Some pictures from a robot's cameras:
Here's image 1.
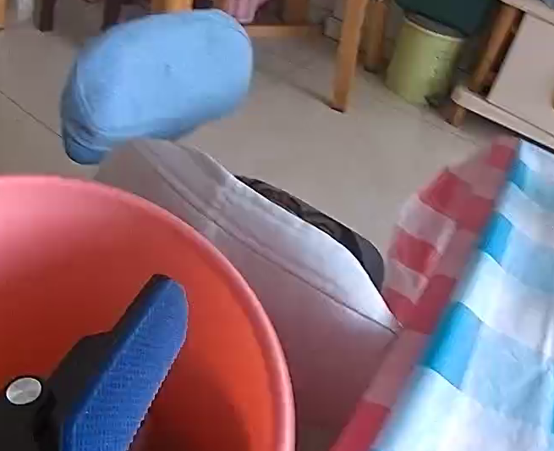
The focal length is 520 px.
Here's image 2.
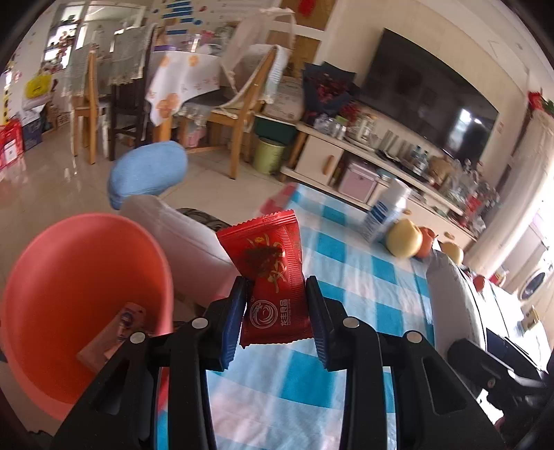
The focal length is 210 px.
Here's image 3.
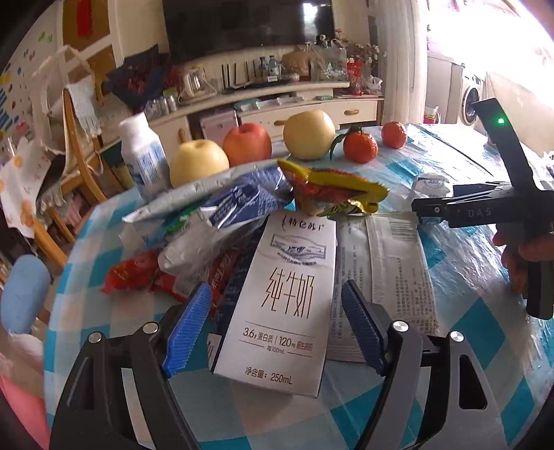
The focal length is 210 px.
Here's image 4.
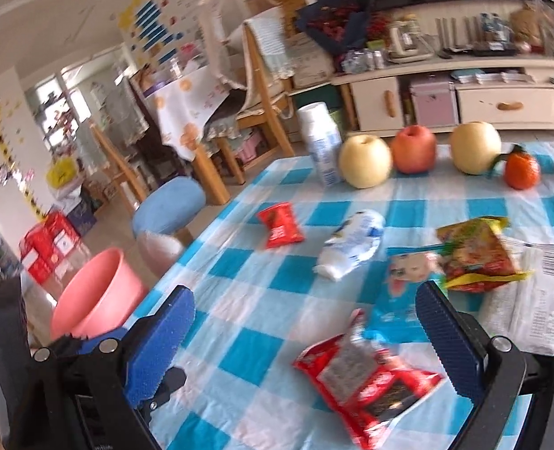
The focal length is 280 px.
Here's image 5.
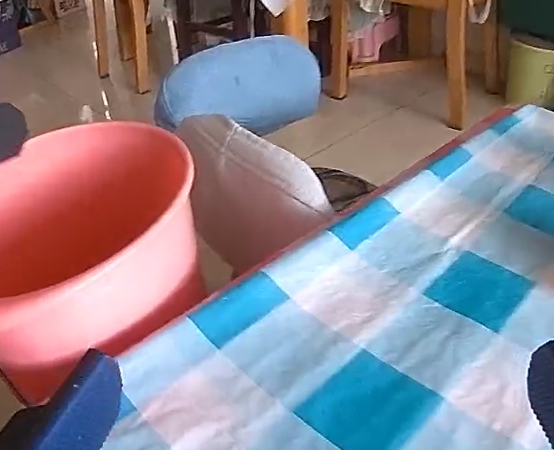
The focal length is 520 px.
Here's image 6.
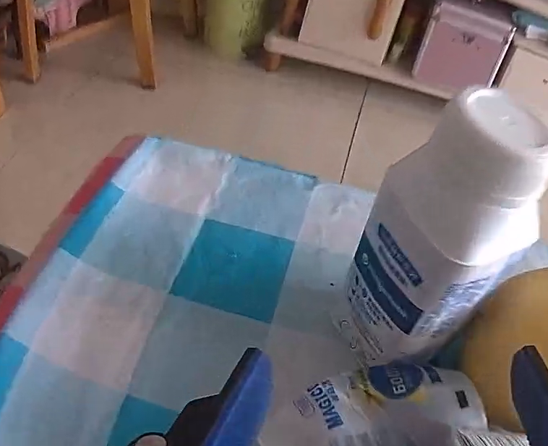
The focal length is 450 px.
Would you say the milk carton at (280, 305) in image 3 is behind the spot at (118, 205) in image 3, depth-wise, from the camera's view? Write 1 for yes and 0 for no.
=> 0
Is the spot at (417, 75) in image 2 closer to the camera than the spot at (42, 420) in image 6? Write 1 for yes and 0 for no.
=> 0
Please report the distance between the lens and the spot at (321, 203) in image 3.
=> approximately 6.1in
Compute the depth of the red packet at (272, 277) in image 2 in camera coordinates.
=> approximately 4.2in
